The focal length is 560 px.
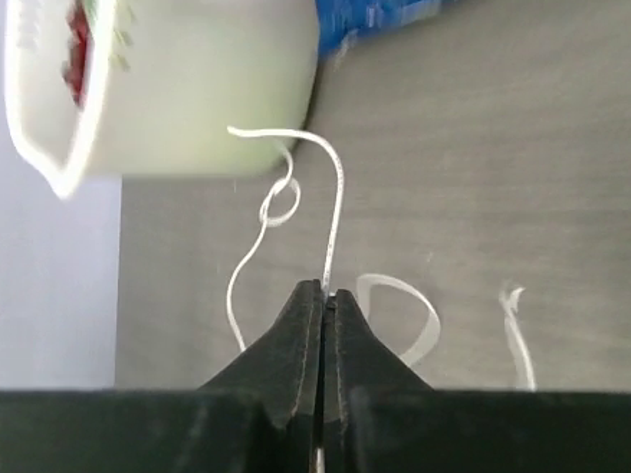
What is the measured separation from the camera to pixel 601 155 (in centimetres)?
22.0

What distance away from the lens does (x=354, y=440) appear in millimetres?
40

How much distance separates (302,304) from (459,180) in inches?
6.79

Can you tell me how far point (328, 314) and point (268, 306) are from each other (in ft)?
0.988

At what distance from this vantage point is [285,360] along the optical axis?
9.4 cm

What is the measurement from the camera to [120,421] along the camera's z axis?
0.034m

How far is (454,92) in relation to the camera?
281mm

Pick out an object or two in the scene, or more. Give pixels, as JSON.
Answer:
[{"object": "white cable", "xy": [339, 197]}]

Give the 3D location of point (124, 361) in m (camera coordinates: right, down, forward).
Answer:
(-0.227, 0.149, 0.675)

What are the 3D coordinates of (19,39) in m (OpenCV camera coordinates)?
(-0.246, -0.164, 0.471)

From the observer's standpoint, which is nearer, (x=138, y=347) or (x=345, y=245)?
(x=345, y=245)

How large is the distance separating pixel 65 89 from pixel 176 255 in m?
0.178

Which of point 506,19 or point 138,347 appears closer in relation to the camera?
point 506,19

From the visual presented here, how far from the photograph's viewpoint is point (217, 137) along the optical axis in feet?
1.116

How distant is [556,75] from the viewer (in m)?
0.236

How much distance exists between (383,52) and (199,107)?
0.360 ft

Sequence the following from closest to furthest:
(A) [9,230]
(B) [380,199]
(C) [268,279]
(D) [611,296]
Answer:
(D) [611,296]
(B) [380,199]
(C) [268,279]
(A) [9,230]

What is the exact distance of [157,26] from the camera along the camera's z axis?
27.9 centimetres
